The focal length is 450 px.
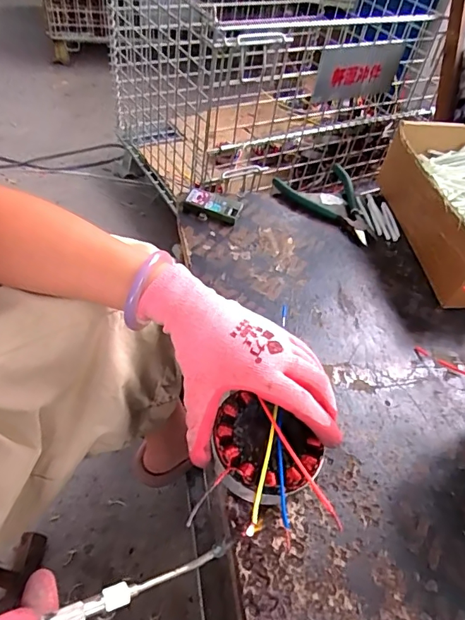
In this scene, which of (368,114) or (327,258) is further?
(368,114)

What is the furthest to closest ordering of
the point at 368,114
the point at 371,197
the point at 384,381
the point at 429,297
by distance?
the point at 368,114
the point at 371,197
the point at 429,297
the point at 384,381

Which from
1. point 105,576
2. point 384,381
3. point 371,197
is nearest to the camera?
point 384,381

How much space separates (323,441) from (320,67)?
922 mm

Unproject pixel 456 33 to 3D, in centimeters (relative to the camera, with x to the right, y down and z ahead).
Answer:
(50.5, -62.3, 101.7)

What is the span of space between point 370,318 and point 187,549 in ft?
1.908

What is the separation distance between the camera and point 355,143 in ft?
4.099

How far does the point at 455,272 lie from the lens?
1.561 feet

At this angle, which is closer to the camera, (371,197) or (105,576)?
(371,197)

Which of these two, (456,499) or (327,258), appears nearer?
(456,499)

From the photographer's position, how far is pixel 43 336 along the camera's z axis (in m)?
0.384

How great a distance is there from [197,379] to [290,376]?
0.070m

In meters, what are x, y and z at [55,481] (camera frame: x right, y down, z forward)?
(-0.185, 0.180, 0.472)

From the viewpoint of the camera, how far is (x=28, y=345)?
1.248 ft

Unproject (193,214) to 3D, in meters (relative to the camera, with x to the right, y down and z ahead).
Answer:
(-0.047, -0.114, 0.541)

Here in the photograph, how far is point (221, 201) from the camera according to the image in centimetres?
55.3

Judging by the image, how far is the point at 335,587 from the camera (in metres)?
0.318

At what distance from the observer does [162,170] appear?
1.295m

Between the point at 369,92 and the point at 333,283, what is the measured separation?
85.4 cm

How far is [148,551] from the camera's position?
0.807 meters

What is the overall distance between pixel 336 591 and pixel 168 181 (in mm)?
1163

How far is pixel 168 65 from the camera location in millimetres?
1175

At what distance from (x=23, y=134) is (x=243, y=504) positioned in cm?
174.3
